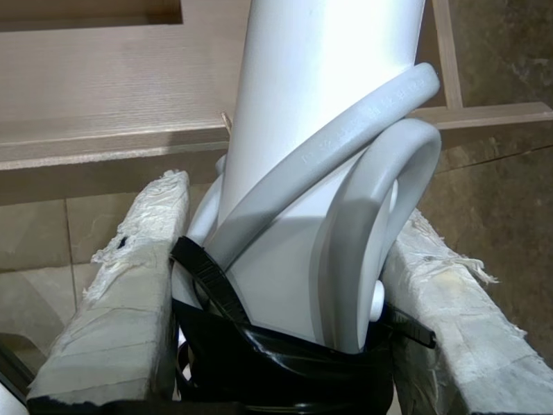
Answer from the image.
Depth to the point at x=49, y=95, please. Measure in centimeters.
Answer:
I'd say 46.0 centimeters.
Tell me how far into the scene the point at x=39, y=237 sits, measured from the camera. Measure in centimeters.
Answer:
Estimated at 65.1 centimeters.
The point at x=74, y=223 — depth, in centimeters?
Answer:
66.6 centimeters or so.
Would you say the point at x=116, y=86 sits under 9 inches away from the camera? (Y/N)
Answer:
N
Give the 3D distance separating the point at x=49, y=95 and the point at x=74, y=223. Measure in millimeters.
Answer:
Roughly 261 millimeters in a straight line.
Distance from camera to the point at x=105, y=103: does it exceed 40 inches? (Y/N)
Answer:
N
